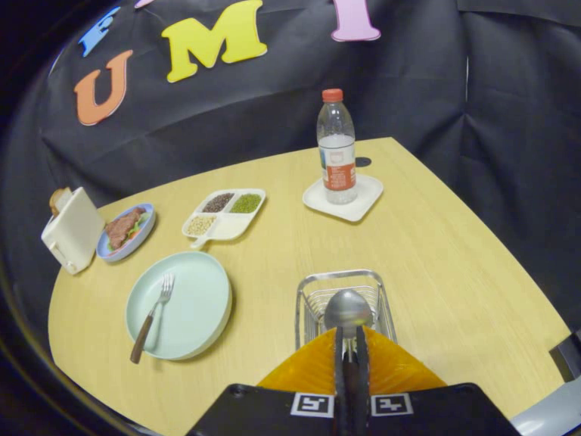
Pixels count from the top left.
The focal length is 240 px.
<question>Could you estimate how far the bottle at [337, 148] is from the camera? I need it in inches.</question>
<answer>approx. 14.4 in</answer>
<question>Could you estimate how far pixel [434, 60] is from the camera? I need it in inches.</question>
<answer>approx. 22.2 in</answer>
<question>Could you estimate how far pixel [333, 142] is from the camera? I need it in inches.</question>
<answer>approx. 14.2 in</answer>
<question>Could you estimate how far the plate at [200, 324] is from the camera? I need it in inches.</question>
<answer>approx. 11.4 in</answer>
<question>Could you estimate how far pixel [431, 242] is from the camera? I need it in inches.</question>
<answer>approx. 12.3 in</answer>
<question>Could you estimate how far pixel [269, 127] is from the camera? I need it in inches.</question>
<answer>approx. 31.0 in</answer>
